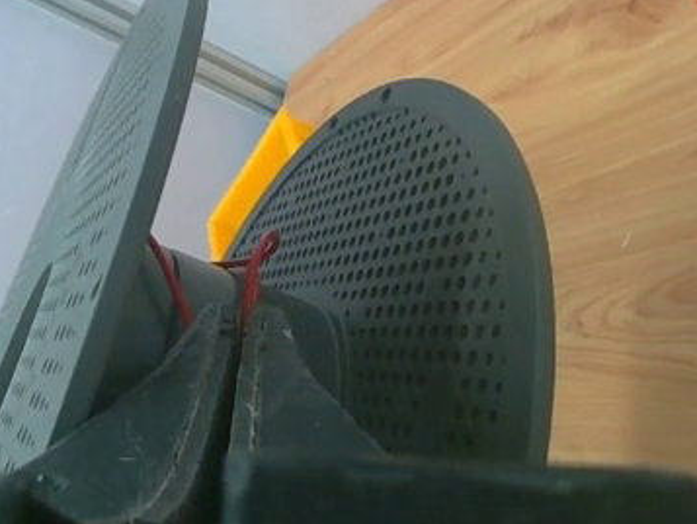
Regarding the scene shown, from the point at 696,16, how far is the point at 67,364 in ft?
1.318

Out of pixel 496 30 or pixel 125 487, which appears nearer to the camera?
pixel 125 487

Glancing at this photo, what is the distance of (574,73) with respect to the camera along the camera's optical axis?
0.482 meters

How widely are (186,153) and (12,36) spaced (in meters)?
0.194

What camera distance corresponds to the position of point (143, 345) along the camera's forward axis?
5.48 inches

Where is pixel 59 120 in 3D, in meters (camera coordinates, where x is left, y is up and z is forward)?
(0.265, 0.129, 0.740)

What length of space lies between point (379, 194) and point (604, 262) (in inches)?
10.28

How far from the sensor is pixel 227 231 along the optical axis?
647 mm

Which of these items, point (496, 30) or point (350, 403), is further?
point (496, 30)

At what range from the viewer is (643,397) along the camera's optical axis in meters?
0.371

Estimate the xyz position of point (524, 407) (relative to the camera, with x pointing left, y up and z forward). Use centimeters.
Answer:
(-2.5, -2.1, 12.4)

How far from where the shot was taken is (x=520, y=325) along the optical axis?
0.129 meters

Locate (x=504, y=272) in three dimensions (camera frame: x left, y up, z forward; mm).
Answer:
(-24, -2, 136)

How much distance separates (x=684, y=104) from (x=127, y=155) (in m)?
0.350

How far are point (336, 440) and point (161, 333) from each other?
68 mm

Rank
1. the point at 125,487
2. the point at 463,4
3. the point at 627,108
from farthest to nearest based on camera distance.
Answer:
the point at 463,4, the point at 627,108, the point at 125,487

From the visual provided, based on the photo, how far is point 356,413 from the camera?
0.160 m

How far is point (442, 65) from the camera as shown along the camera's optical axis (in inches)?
23.84

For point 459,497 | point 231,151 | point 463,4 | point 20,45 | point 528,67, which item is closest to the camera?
point 459,497

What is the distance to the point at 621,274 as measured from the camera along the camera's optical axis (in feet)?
1.324

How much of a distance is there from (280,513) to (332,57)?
0.774m

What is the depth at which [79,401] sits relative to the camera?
97 mm

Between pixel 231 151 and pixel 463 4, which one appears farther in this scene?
pixel 231 151
